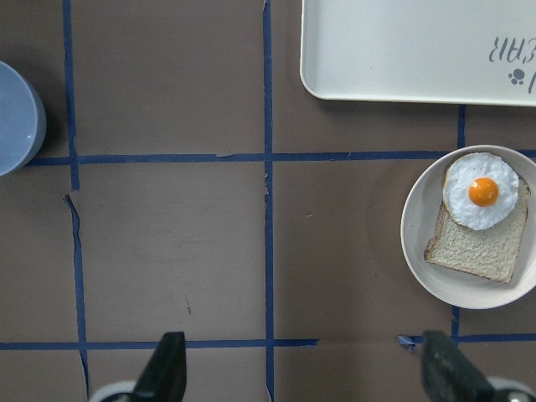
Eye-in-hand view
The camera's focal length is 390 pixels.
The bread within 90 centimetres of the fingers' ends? yes
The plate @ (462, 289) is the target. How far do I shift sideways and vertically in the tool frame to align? right 22.4 centimetres, then down 8.6 centimetres
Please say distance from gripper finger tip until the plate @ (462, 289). 39.7 centimetres
